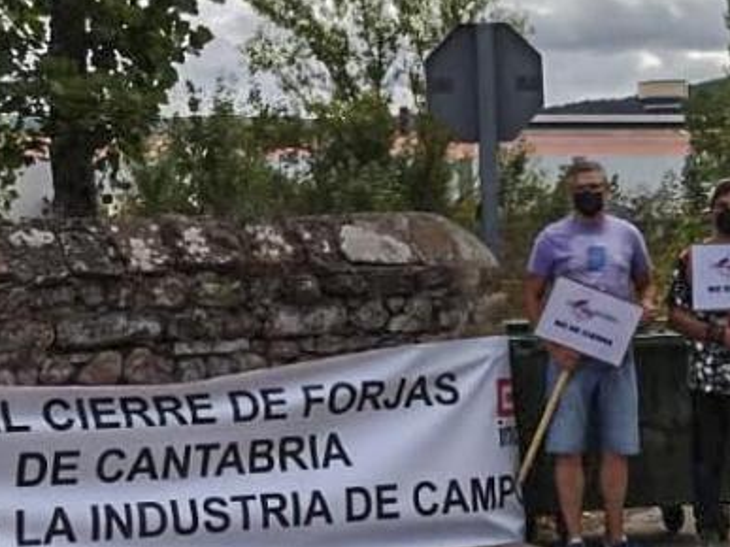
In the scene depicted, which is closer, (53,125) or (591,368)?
(591,368)

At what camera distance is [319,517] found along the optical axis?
28.8ft

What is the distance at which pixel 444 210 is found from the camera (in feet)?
87.6

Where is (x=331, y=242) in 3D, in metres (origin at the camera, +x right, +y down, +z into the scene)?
(-0.17, -0.15, 9.30)

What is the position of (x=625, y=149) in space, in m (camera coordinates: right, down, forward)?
(9.08, -4.30, 66.48)

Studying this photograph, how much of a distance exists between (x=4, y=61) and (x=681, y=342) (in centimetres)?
514

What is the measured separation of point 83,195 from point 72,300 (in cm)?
609

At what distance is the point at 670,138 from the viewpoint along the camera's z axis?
68.7 metres

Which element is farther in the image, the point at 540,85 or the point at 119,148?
the point at 119,148

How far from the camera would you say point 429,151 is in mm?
27167

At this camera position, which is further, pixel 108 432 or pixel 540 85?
pixel 540 85

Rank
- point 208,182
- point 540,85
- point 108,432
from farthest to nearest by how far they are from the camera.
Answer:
point 208,182, point 540,85, point 108,432

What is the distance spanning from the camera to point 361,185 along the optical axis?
26125 mm

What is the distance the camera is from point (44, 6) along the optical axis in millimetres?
13672

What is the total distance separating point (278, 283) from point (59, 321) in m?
1.13

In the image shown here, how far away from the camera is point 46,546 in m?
8.18

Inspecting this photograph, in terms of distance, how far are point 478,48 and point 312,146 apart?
17.8 m

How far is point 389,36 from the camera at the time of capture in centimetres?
3267

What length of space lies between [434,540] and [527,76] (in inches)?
105

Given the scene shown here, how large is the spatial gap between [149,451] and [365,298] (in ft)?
4.86

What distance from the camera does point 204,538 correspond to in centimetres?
851

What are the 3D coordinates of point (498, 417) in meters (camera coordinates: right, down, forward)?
(0.66, 0.71, 9.30)

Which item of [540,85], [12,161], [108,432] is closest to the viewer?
[108,432]
